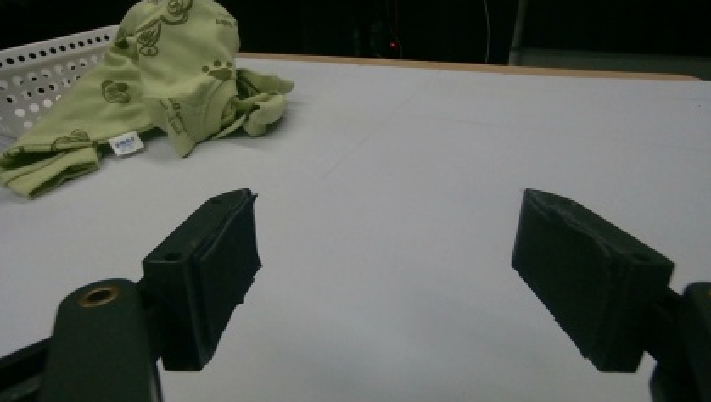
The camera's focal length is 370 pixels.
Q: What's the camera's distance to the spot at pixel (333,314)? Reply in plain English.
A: The spot at pixel (333,314) lies at roughly 18.2 centimetres from the camera.
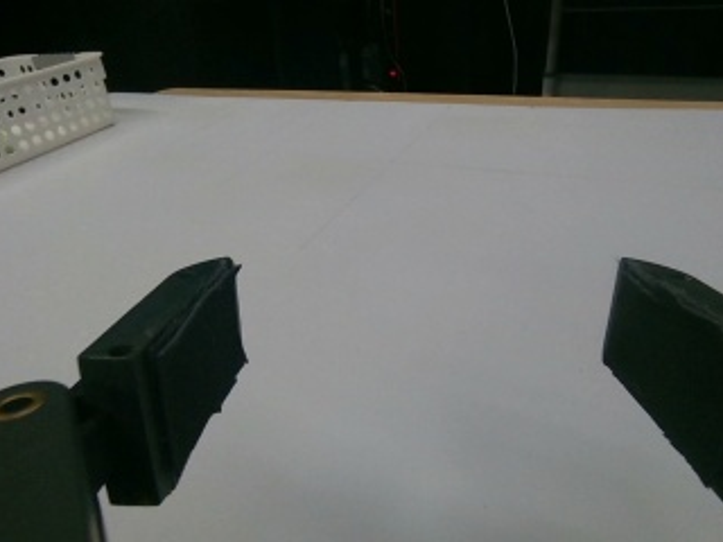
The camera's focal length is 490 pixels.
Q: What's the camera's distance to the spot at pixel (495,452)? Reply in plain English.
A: The spot at pixel (495,452) lies at roughly 16.9 centimetres from the camera.
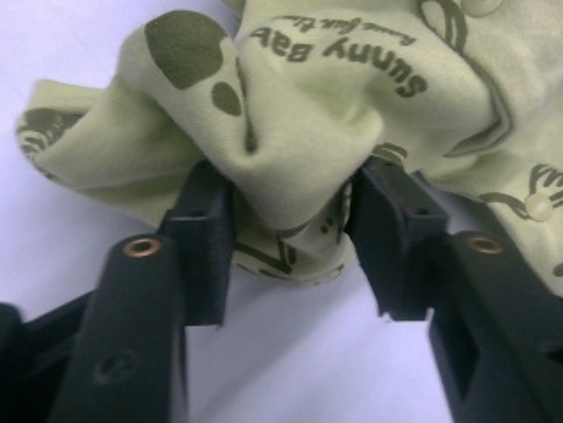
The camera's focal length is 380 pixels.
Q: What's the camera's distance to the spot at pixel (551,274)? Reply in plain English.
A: The spot at pixel (551,274) lies at roughly 14.5 centimetres from the camera.
